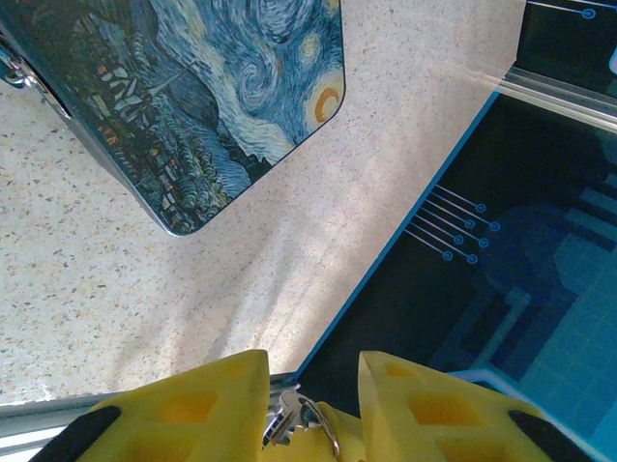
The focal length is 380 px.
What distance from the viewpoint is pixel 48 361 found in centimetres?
25.6

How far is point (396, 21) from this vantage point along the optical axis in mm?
352

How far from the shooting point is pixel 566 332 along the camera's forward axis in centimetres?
60.6

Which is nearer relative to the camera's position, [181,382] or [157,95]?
[181,382]

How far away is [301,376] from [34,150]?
25.66 inches

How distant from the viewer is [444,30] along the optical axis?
0.43 metres

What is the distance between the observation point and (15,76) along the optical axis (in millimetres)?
129

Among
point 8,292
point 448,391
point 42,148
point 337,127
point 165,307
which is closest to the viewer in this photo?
point 448,391

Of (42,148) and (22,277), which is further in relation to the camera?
(22,277)

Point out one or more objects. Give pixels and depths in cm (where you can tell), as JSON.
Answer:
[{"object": "key", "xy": [284, 410]}, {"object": "night-sky tin", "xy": [192, 96], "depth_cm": 14.7}, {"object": "thin wire ring", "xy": [316, 410]}]

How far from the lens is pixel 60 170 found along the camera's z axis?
0.645ft

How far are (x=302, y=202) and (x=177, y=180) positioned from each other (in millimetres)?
237

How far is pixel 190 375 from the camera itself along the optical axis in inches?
2.93

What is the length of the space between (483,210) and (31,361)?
70.5cm

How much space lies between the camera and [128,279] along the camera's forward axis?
271 mm

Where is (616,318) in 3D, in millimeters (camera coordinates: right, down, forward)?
(485, 138, 587)

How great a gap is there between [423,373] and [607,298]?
701mm

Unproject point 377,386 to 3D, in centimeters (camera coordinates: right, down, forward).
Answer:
(1.3, 2.9, 7.0)
